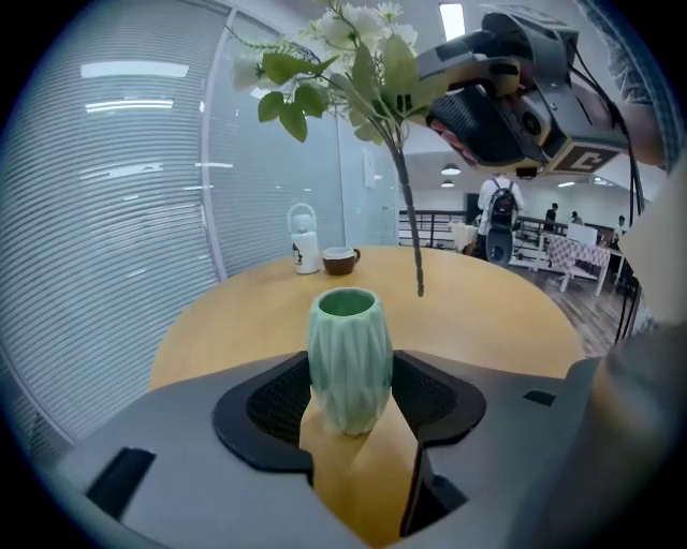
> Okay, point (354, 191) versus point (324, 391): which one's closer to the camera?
Going with point (324, 391).
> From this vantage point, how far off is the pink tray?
I'd need a view that shows the pink tray, and this one doesn't.
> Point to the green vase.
(348, 359)
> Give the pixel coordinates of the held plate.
I don't see the held plate anywhere in the frame.
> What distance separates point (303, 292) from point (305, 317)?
It comes to 11.2 cm.
